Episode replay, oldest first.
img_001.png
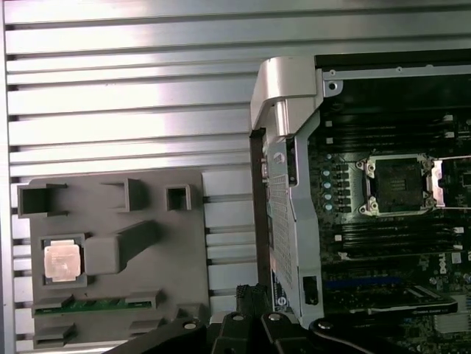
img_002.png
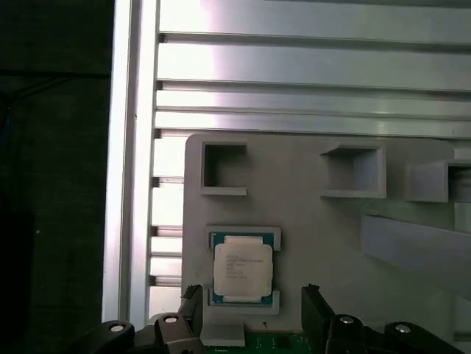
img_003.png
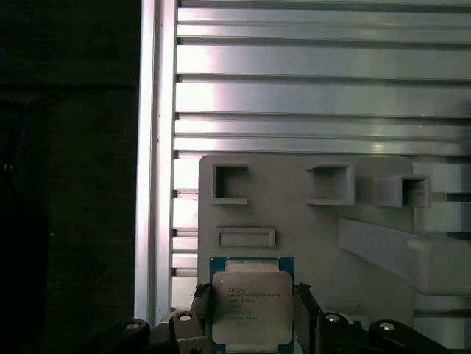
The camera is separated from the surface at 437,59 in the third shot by 30.2 cm.
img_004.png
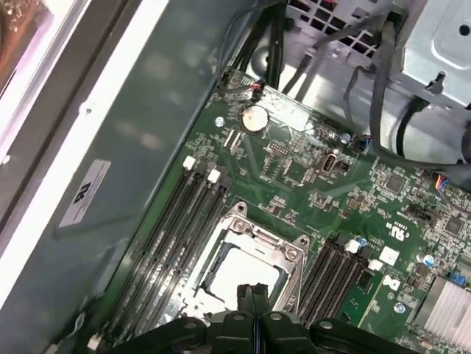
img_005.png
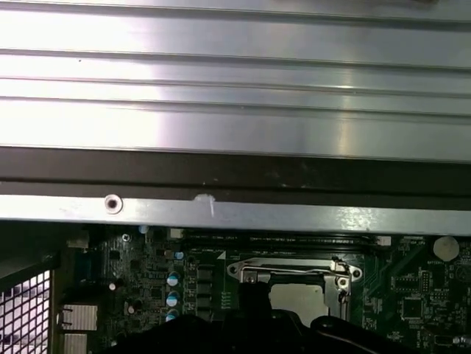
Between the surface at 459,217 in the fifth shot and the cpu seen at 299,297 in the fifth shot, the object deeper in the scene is the cpu seen at 299,297 in the fifth shot.
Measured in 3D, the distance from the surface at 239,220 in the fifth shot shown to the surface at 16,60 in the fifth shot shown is 26.8 cm.
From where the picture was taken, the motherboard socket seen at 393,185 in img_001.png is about 35.8 cm away.
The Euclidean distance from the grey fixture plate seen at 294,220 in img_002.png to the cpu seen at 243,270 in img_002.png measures 5.6 cm.
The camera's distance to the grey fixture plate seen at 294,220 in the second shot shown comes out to 23.1 cm.
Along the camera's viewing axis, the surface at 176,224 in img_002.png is 23.7 cm out.
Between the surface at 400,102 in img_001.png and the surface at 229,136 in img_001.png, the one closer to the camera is the surface at 400,102 in img_001.png.
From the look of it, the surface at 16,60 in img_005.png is 23.8 cm from the camera.
